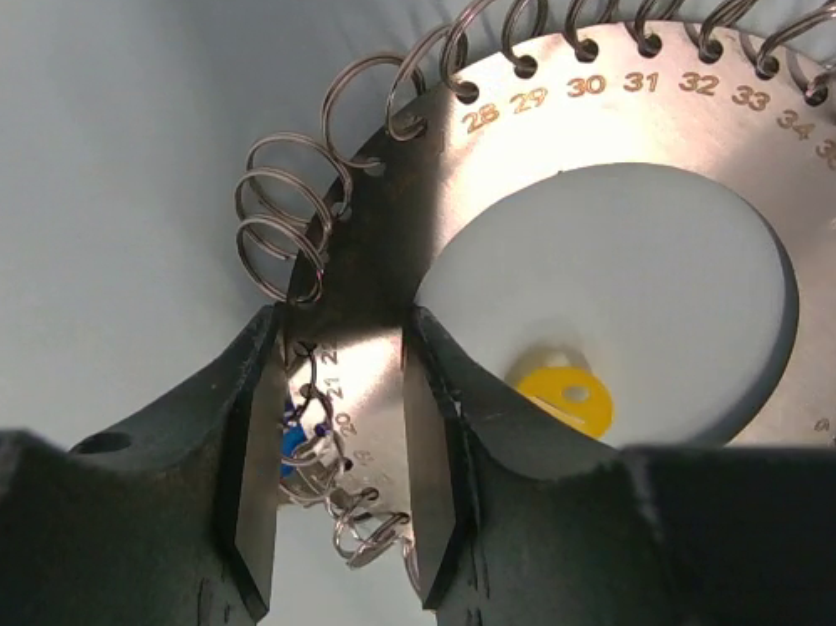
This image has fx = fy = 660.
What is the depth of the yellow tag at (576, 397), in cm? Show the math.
Actual size ≈ 2.3 cm
Edge pixels: (535, 370), (612, 421)
Size in pixels = √((612 − 535)² + (421 − 370)²) = 92 px
Distance = focal length × actual size ÷ size in pixels = 660 × 2.3 ÷ 92 = 16.5 cm
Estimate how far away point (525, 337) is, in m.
0.153
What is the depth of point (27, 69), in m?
0.135
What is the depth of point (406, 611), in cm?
20.4
